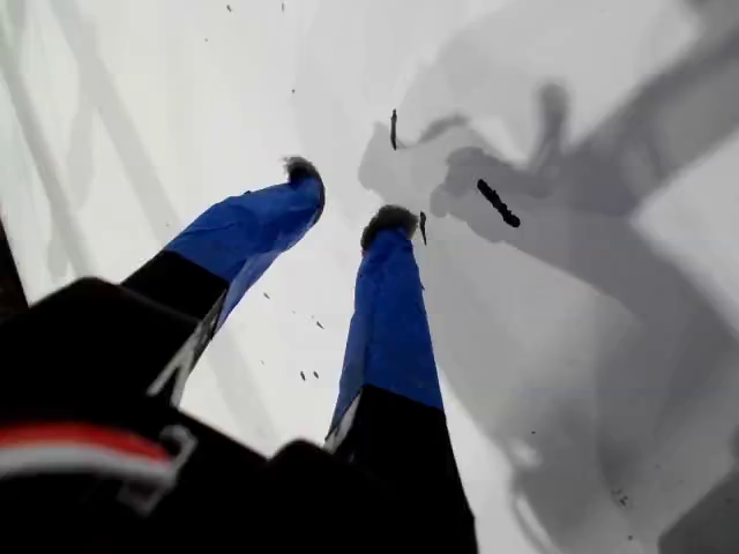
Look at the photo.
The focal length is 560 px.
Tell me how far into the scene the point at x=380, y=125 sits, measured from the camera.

17.7 centimeters

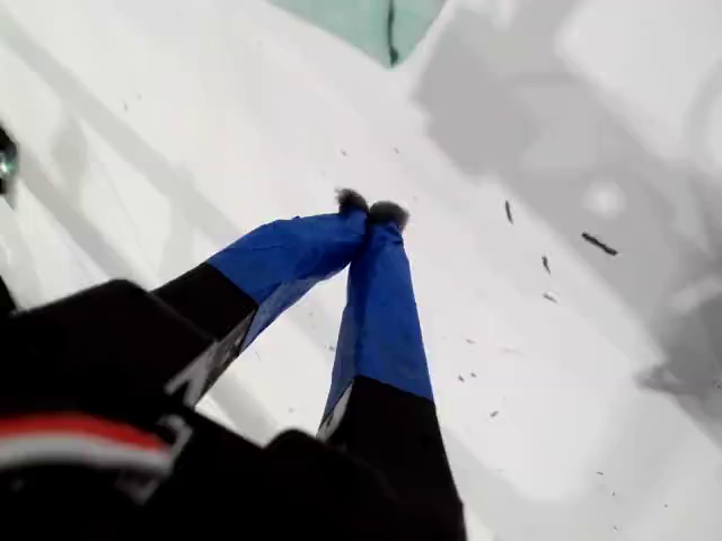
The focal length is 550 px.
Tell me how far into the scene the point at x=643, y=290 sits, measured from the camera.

24.8 centimeters

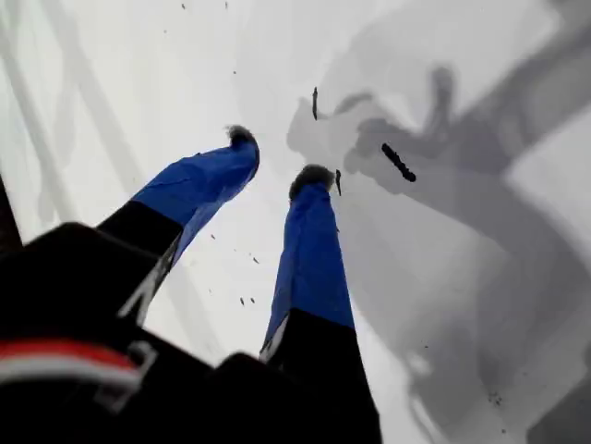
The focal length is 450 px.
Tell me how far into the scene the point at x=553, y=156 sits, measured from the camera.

12.2 centimeters

